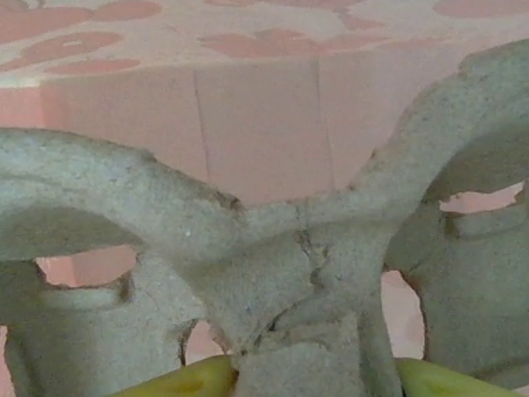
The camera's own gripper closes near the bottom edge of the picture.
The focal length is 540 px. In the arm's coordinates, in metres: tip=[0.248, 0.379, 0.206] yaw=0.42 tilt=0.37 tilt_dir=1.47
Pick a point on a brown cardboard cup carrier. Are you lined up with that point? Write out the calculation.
Brown cardboard cup carrier: at (286, 249)
Spot straight below the gripper: (315, 385)
Offset right in the picture ≈ -0.007 m
Offset up in the picture ≈ 0.031 m
Picture right, in the arm's axes = (cos(yaw), sin(yaw)) = (cos(0.42), sin(0.42)) = (0.913, 0.408)
Picture up, in the arm's axes = (-sin(yaw), cos(yaw)) = (-0.408, 0.913)
Move = offset right × picture right + offset up × picture up = -0.007 × (0.913, 0.408) + 0.031 × (-0.408, 0.913) = (-0.019, 0.025) m
Goal = tip + move = (0.248, 0.379) + (-0.019, 0.025) = (0.229, 0.404) m
Distance to move = √((-0.019)² + 0.025²) = 0.031 m
Lined up (within 0.02 m)? 0.031 ≥ 0.02, so no
